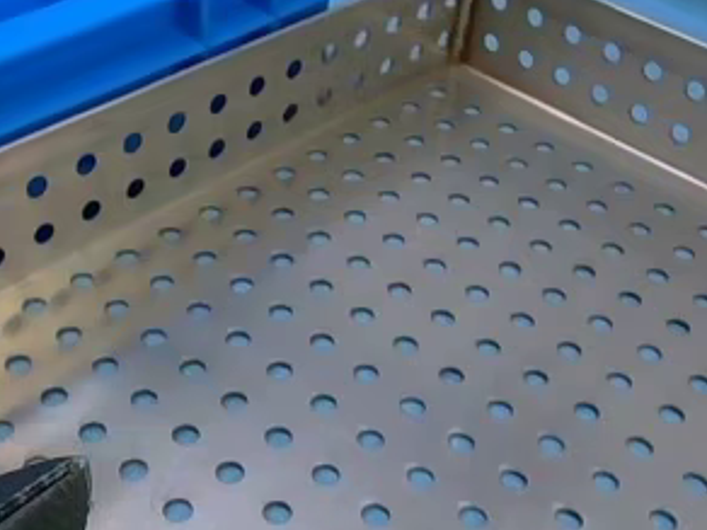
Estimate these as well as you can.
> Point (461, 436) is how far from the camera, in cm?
22.0 centimeters from the camera.
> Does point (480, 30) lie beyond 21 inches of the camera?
No.
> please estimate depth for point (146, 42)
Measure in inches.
That's 10.3 inches.
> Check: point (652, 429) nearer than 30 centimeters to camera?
Yes.
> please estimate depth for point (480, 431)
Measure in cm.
Approximately 22.0 centimeters.
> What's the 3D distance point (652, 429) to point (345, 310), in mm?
approx 80 millimeters
